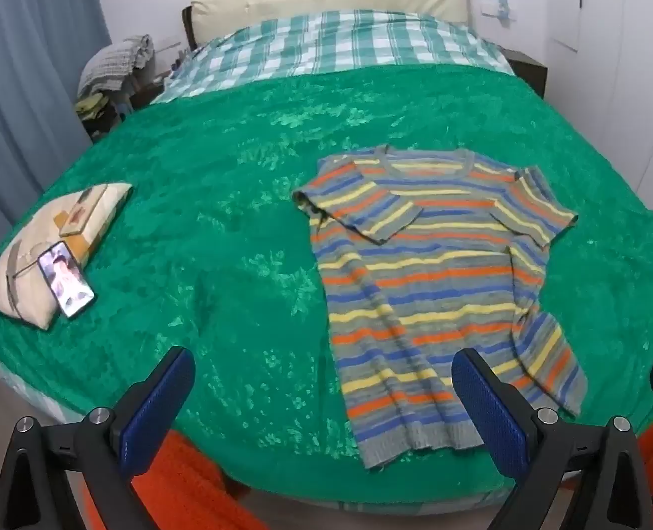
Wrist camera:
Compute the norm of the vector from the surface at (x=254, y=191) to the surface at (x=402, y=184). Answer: Looks like 26 cm.
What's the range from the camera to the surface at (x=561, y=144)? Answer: Depth: 53 cm.
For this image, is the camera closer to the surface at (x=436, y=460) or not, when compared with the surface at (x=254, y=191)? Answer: yes
